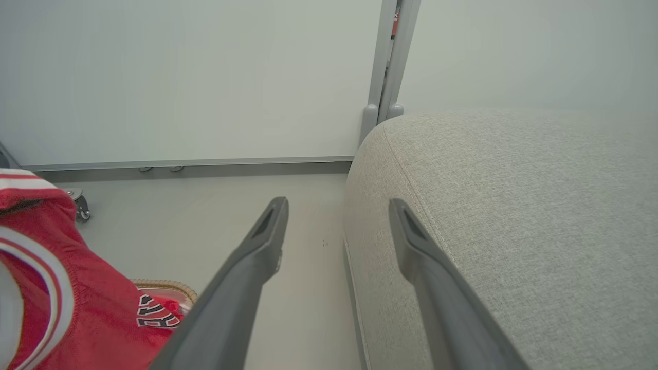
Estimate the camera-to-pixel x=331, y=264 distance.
56.6 cm
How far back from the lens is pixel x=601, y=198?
22.2 cm
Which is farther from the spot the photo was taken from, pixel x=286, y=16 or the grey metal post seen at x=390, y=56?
the grey metal post seen at x=390, y=56
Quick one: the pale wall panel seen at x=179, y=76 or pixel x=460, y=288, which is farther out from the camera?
the pale wall panel seen at x=179, y=76
